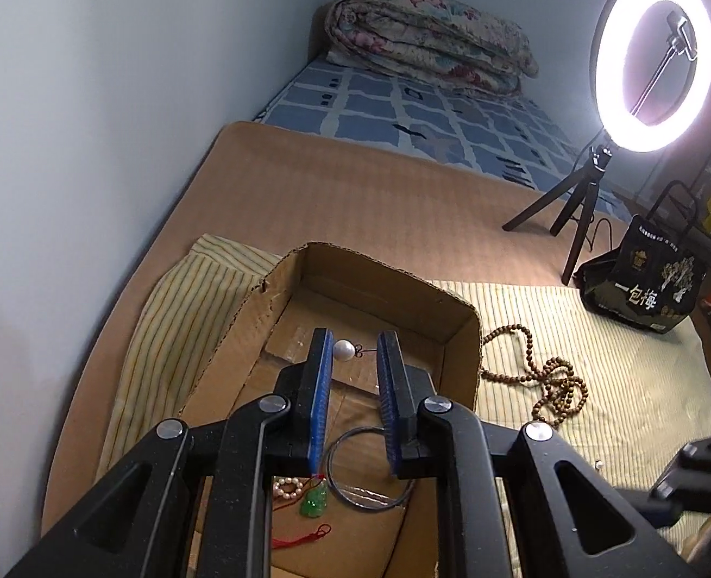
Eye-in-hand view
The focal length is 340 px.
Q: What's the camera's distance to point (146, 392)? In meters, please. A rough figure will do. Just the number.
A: 0.22
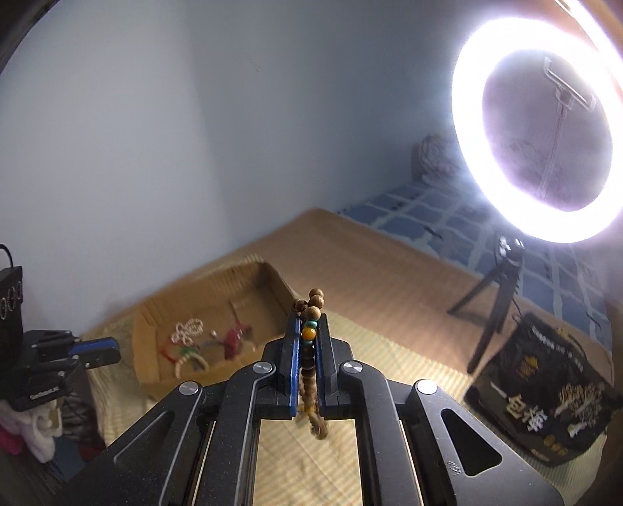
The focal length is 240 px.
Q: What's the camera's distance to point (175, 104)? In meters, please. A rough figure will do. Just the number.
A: 0.34
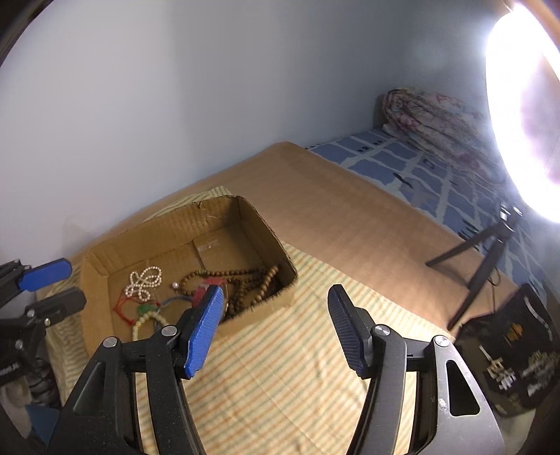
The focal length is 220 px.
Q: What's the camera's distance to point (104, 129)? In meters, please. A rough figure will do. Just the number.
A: 0.25
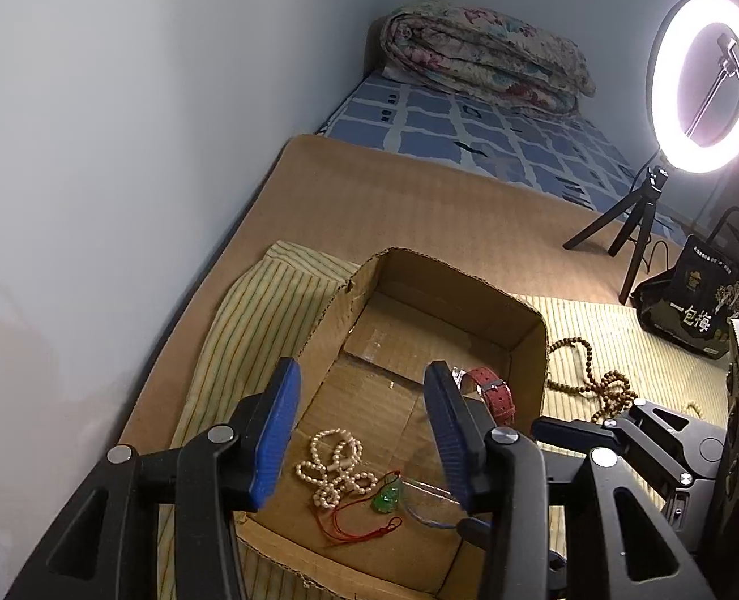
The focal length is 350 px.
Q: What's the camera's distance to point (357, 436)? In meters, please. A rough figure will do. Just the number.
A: 0.25
